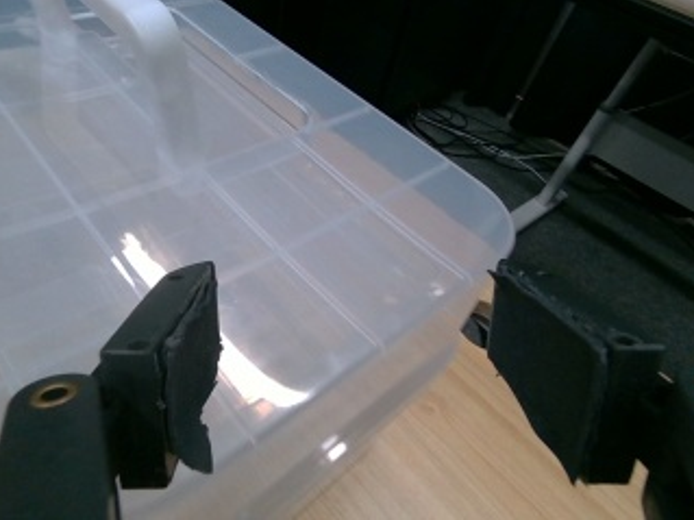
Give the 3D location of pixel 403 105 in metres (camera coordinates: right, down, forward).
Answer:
(0.210, -0.583, 1.800)

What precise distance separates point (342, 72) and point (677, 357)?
4.377ft

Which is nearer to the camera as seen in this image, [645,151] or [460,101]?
[645,151]

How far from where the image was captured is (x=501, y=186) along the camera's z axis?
5.723 feet

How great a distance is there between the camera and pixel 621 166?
4.923 feet

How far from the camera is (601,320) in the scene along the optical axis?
0.076 meters

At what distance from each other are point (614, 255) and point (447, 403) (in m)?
1.527

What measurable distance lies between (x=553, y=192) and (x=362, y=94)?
0.730 metres

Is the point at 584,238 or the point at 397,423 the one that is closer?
the point at 397,423

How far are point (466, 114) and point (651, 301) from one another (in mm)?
1021

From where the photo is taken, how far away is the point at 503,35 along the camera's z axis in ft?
6.340

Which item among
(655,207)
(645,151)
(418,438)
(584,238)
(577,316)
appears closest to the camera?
(577,316)

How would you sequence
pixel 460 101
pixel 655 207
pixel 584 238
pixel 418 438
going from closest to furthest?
pixel 418 438, pixel 584 238, pixel 655 207, pixel 460 101

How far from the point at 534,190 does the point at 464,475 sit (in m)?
1.637

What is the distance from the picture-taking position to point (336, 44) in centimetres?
158.8

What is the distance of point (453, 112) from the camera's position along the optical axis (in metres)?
2.039

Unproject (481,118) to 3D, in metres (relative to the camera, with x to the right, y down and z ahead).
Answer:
(0.572, -0.605, 2.061)

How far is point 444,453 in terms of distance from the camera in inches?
11.90

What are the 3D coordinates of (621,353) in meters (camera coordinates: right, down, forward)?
(0.038, 0.013, 0.067)

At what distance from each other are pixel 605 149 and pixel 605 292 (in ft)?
1.446

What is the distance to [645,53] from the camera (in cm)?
129.4

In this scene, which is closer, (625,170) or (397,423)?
(397,423)

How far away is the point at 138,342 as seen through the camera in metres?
0.068
